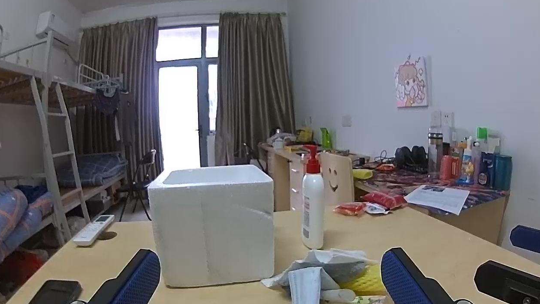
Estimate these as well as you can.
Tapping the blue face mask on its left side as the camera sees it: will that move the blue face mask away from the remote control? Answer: Yes.
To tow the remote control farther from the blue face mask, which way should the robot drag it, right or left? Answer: Left.
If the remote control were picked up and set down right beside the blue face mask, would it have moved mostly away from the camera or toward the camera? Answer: Toward the camera.
